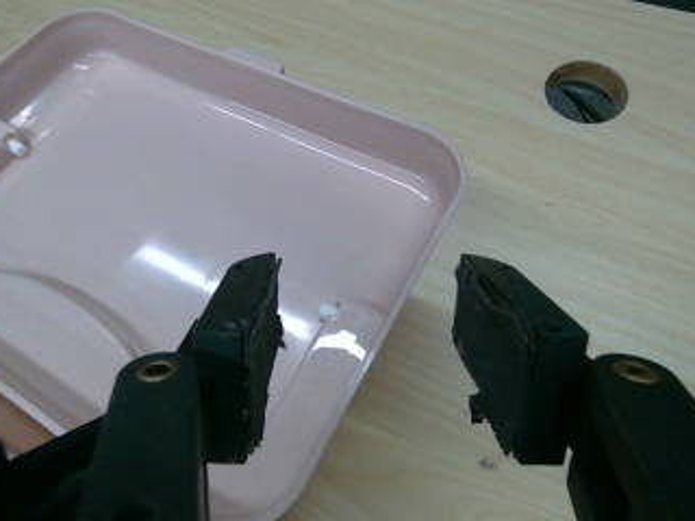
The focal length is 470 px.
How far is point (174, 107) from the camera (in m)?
0.228
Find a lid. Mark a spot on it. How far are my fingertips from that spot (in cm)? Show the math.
Where the fingertips would meet: at (364, 287), depth ≈ 11.2 cm
Lid: at (133, 159), depth ≈ 21.6 cm
Forward = object depth - fingertip depth = 21.6 - 11.2 = 10.4 cm
Right of the fingertips ≈ -9.8 cm
Down from the fingertips ≈ -5.3 cm
Total distance = √(forward² + right² + down²) = √(10.4² + (-9.8)² + (-5.3)²) = 15.2 cm
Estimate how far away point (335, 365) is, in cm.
15.6
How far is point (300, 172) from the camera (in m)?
0.205
